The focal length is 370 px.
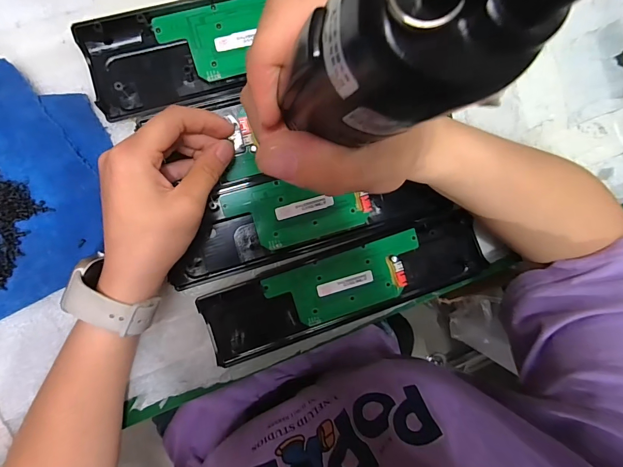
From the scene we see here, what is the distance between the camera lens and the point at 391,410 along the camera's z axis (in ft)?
0.858

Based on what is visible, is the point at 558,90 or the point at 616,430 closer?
the point at 616,430

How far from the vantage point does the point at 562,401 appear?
0.240m

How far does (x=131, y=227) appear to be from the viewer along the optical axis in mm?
211

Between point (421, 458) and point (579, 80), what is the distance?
0.355 metres

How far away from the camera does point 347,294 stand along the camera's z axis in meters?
0.316

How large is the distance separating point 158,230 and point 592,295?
11.36 inches

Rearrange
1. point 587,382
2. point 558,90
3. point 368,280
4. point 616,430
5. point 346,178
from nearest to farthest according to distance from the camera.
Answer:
point 346,178 < point 616,430 < point 587,382 < point 368,280 < point 558,90

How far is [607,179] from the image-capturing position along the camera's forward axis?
36.5 cm

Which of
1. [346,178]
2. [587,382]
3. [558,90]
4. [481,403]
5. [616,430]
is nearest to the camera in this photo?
[346,178]

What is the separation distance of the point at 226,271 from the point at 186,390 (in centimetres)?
10.9

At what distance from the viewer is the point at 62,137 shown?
0.863ft

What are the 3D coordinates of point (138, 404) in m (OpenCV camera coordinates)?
(-0.147, 0.145, 0.302)

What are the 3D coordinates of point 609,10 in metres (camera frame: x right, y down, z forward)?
(0.271, -0.204, 0.355)

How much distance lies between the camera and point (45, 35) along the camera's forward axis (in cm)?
26.3

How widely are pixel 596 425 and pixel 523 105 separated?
0.863 feet

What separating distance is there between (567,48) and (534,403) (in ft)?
1.009

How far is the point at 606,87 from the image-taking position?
0.363 meters

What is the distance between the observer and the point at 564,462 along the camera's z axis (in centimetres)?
21.3

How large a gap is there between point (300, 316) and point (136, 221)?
6.12 inches

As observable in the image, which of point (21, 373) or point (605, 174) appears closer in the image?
point (21, 373)

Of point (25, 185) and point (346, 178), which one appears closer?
point (346, 178)

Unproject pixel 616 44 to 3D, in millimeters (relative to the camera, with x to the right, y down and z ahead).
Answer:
(286, -179, 367)
